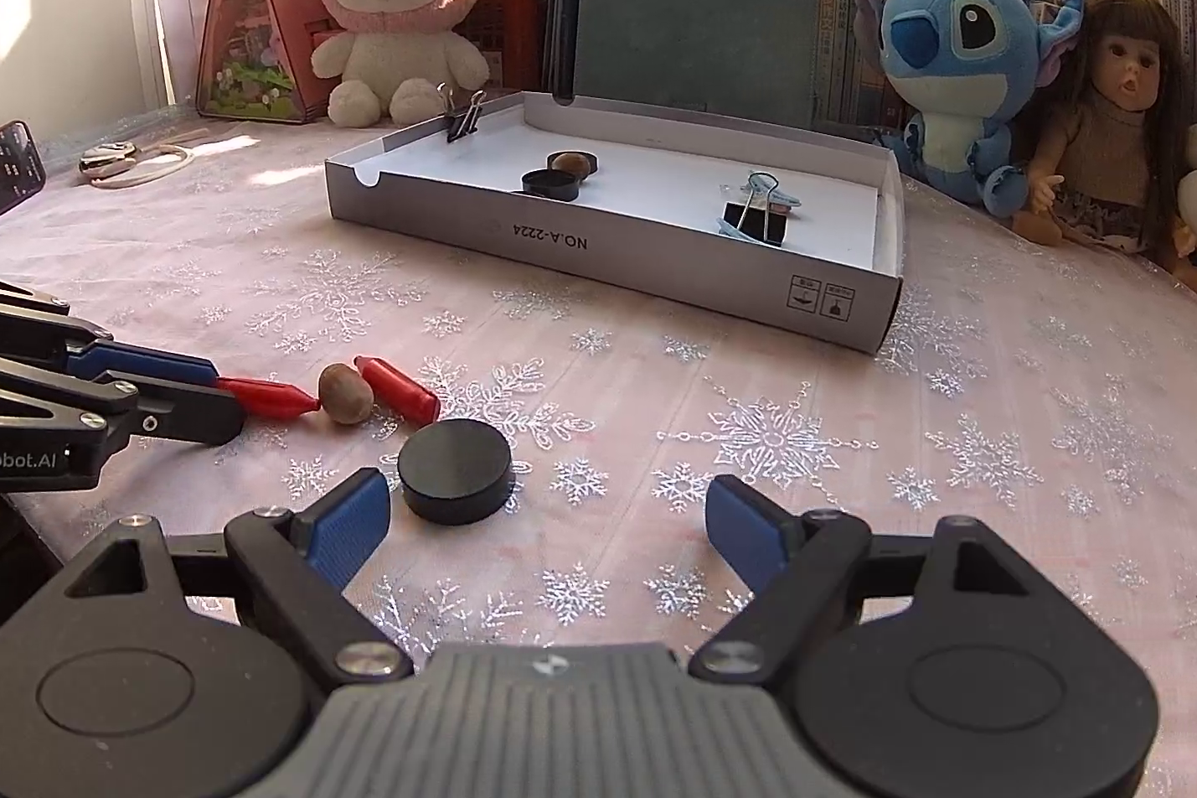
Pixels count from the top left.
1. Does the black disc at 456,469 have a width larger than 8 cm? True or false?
False.
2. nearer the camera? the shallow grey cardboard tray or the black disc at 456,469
The black disc.
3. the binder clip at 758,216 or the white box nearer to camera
The white box.
